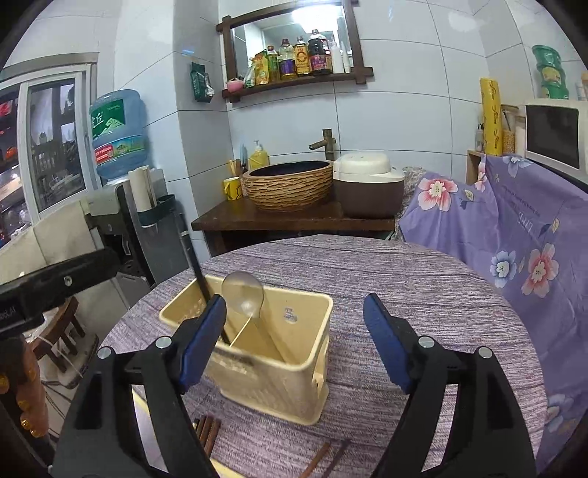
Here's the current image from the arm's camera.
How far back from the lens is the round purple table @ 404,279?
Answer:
39 cm
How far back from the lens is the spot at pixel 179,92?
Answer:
72 cm
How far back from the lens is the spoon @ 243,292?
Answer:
19 cm
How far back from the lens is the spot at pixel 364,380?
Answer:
23 cm
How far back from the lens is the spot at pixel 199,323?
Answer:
9 cm
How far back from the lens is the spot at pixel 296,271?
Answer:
48 cm
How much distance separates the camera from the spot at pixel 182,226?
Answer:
21 cm
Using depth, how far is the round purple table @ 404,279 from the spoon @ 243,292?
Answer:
33 cm
